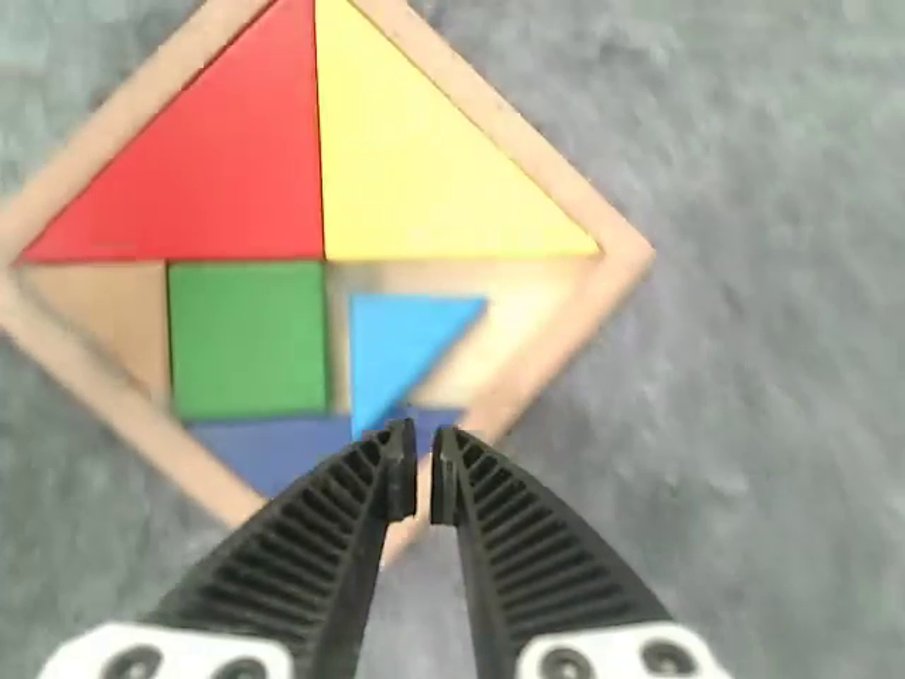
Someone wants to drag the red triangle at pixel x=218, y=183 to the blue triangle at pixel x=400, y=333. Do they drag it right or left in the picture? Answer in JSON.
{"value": "right"}
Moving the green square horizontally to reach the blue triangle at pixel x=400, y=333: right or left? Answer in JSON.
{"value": "right"}
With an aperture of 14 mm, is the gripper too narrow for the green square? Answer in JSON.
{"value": true}
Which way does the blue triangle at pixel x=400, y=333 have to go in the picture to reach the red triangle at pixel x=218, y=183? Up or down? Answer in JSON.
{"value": "up"}
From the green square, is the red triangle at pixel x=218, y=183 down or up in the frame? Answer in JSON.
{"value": "up"}
